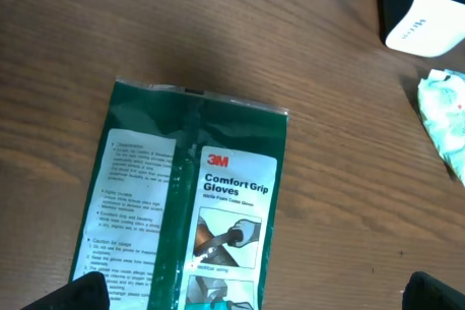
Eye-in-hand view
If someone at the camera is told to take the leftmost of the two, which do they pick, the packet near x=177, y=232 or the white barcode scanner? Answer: the packet
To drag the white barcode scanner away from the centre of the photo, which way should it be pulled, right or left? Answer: right
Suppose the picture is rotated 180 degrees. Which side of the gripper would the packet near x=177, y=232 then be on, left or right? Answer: right
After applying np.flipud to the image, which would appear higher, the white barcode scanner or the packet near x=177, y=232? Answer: the packet
